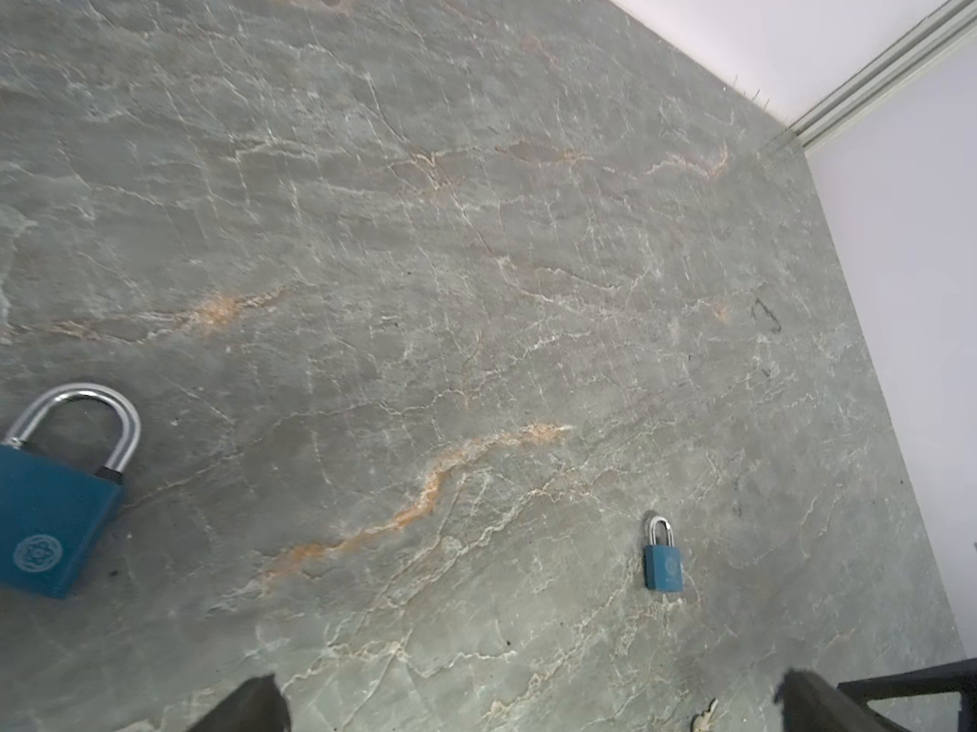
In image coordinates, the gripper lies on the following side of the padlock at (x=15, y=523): right.
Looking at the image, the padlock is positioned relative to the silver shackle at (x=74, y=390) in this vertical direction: down.
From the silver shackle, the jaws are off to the right as seen in the photo.
